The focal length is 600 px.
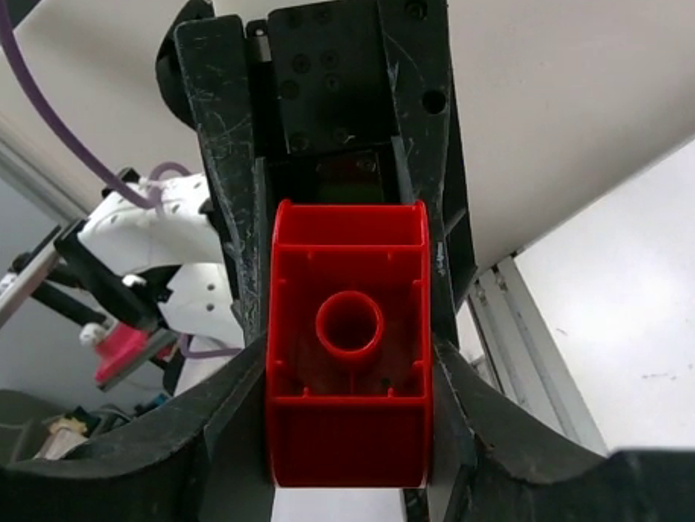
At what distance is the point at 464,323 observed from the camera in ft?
2.303

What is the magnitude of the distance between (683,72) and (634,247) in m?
0.244

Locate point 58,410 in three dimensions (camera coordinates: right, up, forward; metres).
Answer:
(-1.228, -0.635, 2.582)

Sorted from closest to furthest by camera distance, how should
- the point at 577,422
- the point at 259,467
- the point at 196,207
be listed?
the point at 259,467, the point at 196,207, the point at 577,422

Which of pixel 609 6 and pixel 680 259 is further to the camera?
pixel 609 6

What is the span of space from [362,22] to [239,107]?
47mm

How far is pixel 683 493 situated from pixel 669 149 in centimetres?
79.5

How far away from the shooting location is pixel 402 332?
4.80 inches

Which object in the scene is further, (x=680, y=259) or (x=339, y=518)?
(x=339, y=518)

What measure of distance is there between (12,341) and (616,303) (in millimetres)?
2449

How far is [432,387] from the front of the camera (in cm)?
11.4

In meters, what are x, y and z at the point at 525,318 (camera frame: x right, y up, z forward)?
(0.195, -0.063, 0.643)

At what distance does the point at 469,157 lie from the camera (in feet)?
2.394

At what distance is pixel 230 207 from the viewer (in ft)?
0.622

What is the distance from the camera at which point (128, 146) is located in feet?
2.297

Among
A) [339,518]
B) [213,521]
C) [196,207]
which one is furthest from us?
[339,518]

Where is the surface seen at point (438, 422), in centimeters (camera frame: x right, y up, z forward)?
(1.5, -2.6, 9.5)

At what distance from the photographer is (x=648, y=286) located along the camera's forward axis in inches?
21.59

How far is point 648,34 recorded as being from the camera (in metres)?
0.659

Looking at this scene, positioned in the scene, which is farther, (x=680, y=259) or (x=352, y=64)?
(x=680, y=259)

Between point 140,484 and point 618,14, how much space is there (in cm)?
73.5

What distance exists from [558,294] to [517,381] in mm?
110

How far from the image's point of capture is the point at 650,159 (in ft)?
2.374
